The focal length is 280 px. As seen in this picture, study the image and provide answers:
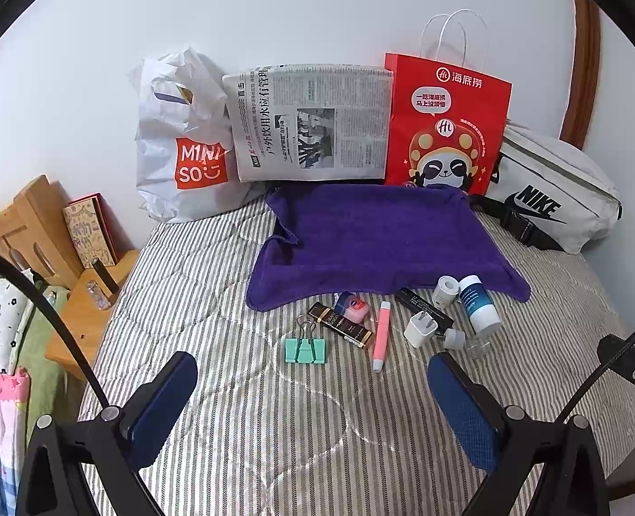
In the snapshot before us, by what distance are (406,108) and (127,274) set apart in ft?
2.490

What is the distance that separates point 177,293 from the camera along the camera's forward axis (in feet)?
1.138

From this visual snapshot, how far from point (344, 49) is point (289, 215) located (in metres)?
0.339

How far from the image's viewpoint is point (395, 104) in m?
0.393

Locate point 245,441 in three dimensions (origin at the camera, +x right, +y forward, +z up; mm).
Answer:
(-68, 211, -171)

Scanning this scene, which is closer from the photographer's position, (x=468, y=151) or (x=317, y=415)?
(x=317, y=415)

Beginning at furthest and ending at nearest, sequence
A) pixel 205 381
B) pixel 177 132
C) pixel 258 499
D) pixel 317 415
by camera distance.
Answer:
pixel 177 132, pixel 205 381, pixel 317 415, pixel 258 499

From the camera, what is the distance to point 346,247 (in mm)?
401

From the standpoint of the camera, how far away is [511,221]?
1.427ft

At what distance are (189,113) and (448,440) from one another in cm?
47.2

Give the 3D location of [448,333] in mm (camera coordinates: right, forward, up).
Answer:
(146, 273, -81)

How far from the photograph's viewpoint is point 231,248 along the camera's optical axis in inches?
16.17

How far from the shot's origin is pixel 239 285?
1.172ft

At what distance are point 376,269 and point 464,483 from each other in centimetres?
26.1

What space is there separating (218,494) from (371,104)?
1.794 ft

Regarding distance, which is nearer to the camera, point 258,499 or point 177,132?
point 258,499

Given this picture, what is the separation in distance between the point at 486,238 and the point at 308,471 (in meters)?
0.397

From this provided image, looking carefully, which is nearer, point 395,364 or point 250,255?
point 395,364

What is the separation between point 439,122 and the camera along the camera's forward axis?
1.337ft

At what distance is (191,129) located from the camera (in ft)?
1.025

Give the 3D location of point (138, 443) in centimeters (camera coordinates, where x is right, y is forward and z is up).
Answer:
(-5.2, 5.3, -5.2)

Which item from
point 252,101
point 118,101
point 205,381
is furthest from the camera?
point 118,101

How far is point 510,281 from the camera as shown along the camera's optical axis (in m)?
0.323
